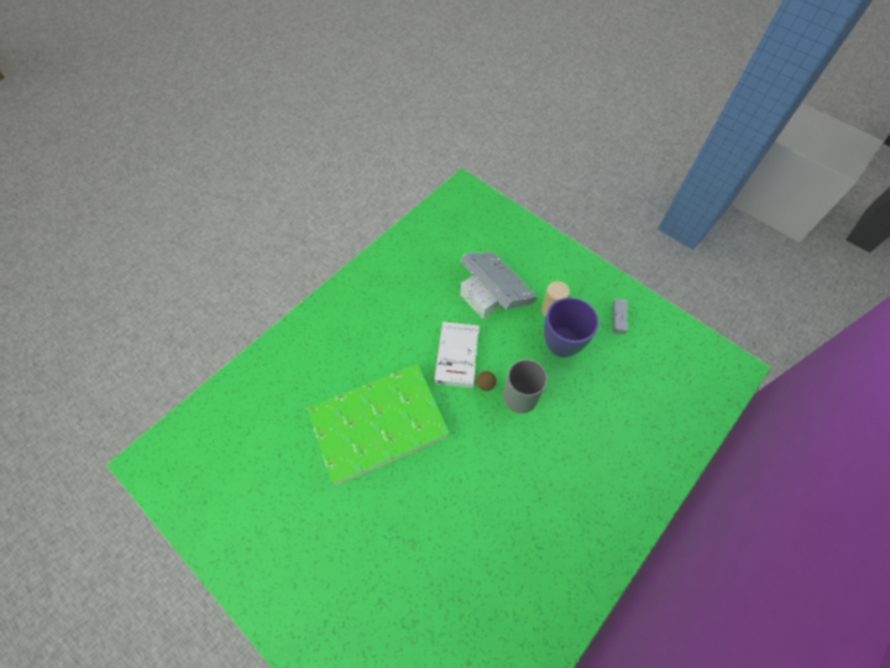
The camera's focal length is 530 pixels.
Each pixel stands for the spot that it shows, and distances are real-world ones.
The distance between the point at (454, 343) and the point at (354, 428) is 26 centimeters.
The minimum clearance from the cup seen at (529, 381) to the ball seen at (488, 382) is 2 centimeters.
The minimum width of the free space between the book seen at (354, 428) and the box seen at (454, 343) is 2 centimeters.
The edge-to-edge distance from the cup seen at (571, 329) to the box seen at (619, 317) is 6 centimeters.
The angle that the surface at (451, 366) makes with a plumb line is 90 degrees.
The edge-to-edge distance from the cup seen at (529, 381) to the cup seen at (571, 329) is 7 centimeters.
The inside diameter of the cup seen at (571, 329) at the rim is 9 centimeters.
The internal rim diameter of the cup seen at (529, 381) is 7 centimeters.
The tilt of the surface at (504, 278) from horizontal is 37 degrees.
